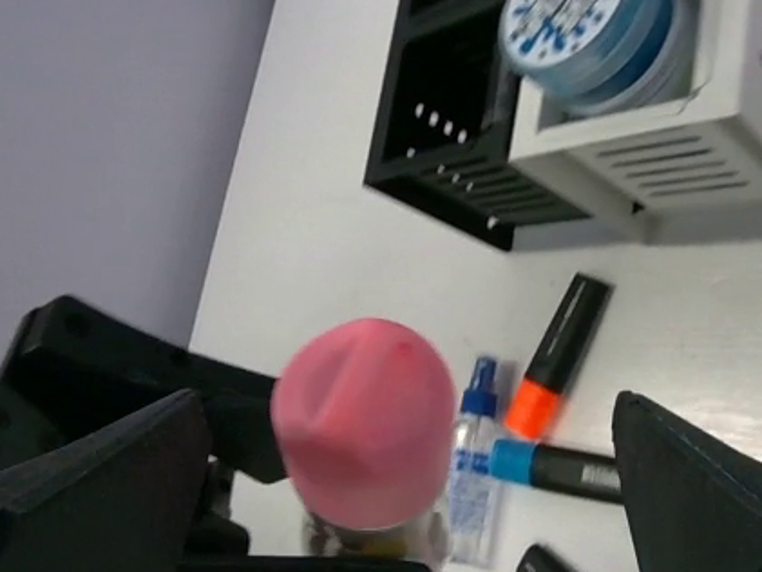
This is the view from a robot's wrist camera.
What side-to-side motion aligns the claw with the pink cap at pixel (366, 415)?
left: 10 mm

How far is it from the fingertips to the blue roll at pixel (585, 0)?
approximately 194 mm

